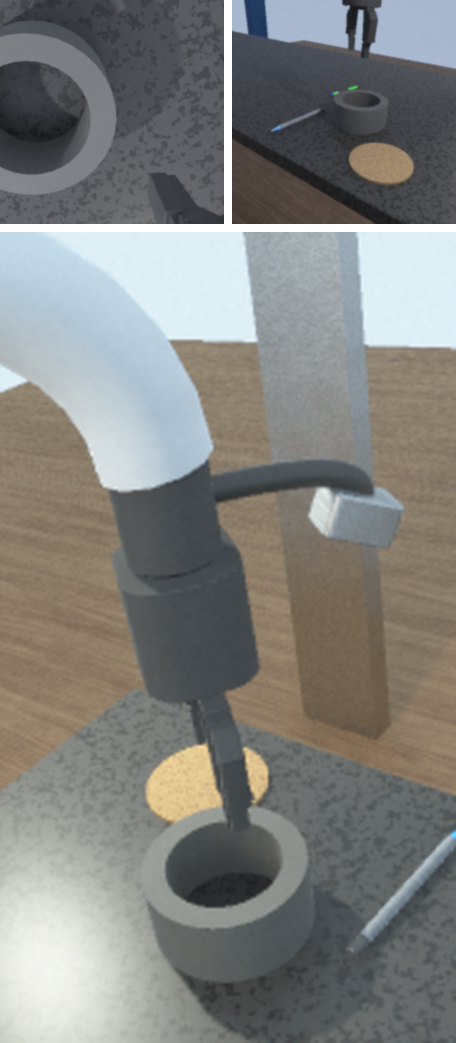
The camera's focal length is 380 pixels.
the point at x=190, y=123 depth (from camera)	0.295 m
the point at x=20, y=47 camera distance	0.212 m
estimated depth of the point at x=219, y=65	0.280 m
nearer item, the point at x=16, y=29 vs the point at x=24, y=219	The point at x=16, y=29
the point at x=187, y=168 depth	0.310 m
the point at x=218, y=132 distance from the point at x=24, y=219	0.173 m
